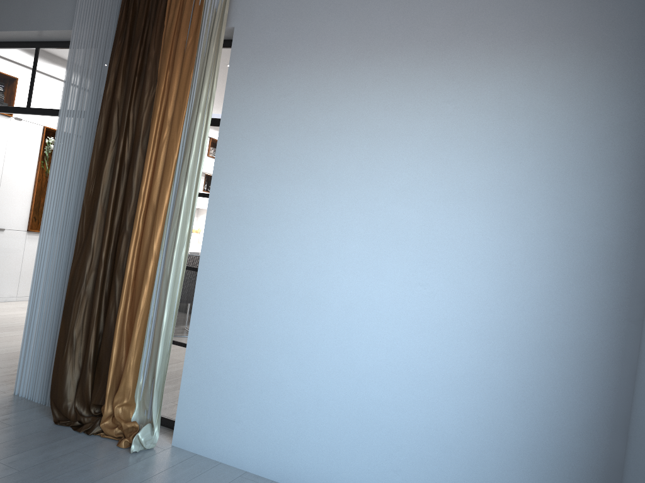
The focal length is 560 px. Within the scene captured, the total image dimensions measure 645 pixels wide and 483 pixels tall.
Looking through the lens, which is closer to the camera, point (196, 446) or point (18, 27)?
point (196, 446)

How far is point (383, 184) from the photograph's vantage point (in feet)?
10.2

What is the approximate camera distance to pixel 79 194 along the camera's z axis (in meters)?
3.95

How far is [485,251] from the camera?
2.88m

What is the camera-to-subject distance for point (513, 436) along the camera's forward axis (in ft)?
9.05

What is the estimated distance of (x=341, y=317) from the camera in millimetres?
3158

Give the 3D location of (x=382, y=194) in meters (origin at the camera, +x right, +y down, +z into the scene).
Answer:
(0.33, -0.18, 3.12)

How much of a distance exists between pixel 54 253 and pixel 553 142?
132 inches

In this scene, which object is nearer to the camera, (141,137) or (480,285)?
(480,285)

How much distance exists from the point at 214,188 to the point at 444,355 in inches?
68.2

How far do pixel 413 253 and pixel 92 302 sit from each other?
2160 millimetres

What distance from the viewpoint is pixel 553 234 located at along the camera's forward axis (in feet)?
9.05

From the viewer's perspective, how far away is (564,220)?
2.74 m

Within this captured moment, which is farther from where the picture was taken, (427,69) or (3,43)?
(3,43)

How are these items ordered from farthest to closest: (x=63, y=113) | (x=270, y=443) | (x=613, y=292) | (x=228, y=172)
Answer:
1. (x=63, y=113)
2. (x=228, y=172)
3. (x=270, y=443)
4. (x=613, y=292)

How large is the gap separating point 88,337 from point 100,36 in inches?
83.1

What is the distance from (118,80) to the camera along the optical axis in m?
3.74

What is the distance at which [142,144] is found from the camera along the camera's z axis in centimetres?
369

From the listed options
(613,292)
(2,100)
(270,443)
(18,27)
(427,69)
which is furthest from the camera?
(2,100)

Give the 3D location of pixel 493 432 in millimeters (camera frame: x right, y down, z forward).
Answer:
(857, 1031, 2797)

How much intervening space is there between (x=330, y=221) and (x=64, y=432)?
214cm

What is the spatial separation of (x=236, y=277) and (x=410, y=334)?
1130mm

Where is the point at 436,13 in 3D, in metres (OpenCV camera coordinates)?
(0.63, -1.18, 3.07)
